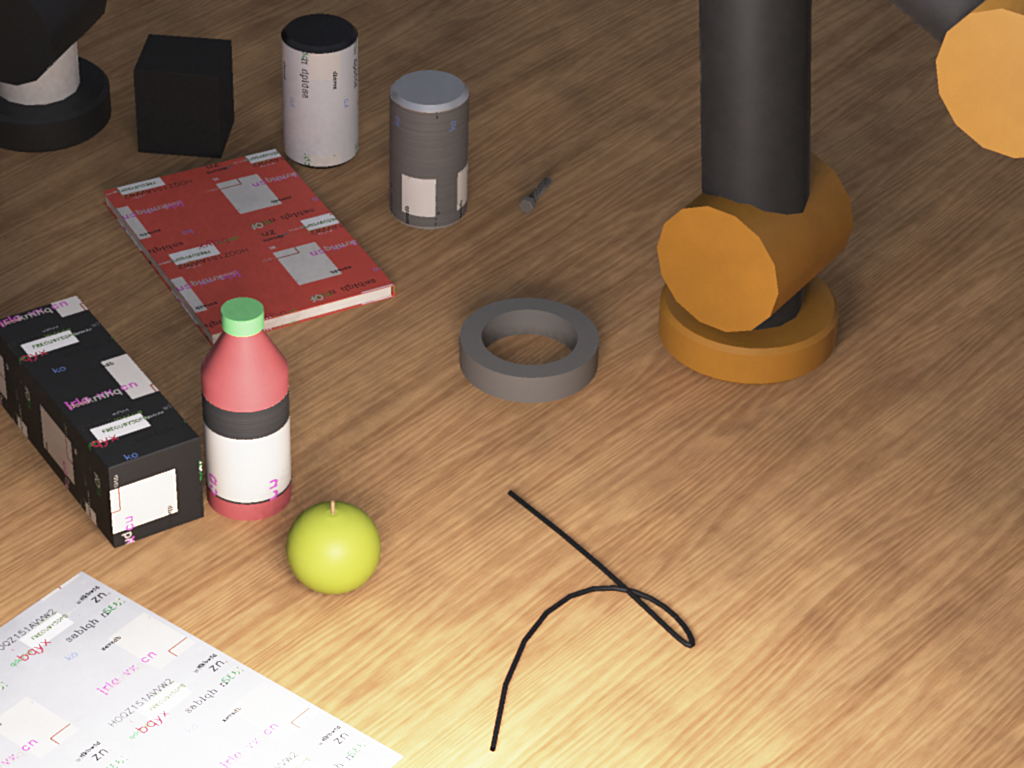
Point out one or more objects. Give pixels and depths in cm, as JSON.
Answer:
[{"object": "bolt", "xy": [534, 196], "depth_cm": 234.9}, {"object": "box", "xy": [184, 96], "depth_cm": 236.8}]

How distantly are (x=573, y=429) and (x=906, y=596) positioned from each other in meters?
0.30

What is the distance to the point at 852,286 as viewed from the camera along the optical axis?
2267 millimetres

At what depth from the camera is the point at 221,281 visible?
2226 mm

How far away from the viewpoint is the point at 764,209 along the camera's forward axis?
82.20 inches

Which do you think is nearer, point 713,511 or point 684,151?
point 713,511

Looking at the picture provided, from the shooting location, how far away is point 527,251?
2296 millimetres

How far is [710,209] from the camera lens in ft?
6.84

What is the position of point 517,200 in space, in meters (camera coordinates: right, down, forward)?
(0.005, -0.158, 2.360)

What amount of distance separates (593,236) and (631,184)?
0.09 metres

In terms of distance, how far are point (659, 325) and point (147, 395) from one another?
0.44 m

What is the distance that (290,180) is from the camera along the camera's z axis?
7.723ft

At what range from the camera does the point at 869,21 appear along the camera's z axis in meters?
2.64

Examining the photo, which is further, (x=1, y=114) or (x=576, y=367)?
(x=1, y=114)

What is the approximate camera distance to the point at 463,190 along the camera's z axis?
2.31m

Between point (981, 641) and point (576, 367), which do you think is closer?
point (981, 641)

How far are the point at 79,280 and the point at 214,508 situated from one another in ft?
1.07

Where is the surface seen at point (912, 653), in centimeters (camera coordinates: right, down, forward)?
(27.8, 18.7, 189.9)
